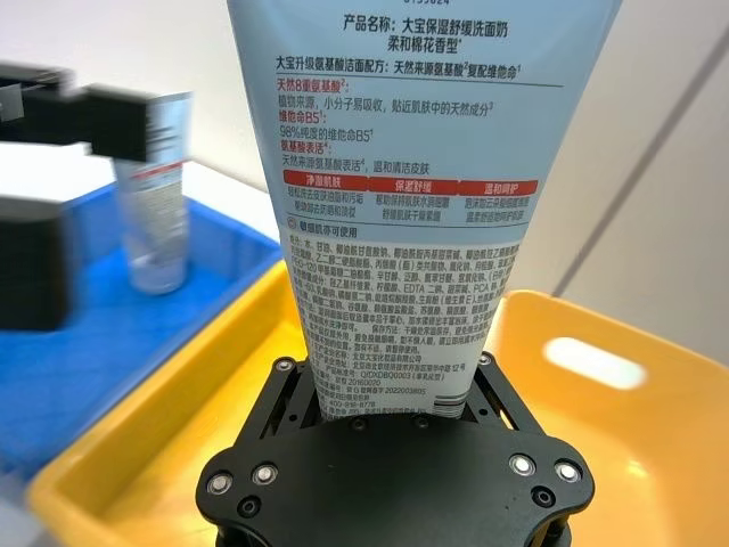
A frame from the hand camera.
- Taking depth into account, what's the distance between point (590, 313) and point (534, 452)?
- A straight line from point (590, 313) to point (534, 452) would be 27.6 centimeters long.
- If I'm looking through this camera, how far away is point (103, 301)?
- Point (103, 301) sits 38.9 centimeters from the camera.
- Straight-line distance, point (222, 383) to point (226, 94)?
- Point (222, 383) and point (226, 94) are 36.1 centimeters apart.
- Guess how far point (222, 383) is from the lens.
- The range from the camera to point (222, 383) is 35.4 centimeters.
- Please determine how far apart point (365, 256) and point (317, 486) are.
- A string stretched from point (365, 256) to point (317, 486) would measure 5.6 centimeters.
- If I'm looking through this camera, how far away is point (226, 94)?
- The estimated depth of point (226, 94) from the camera is 54.0 centimeters.
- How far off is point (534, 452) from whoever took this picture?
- The distance between the lens and point (534, 452) is 11.1 centimeters.
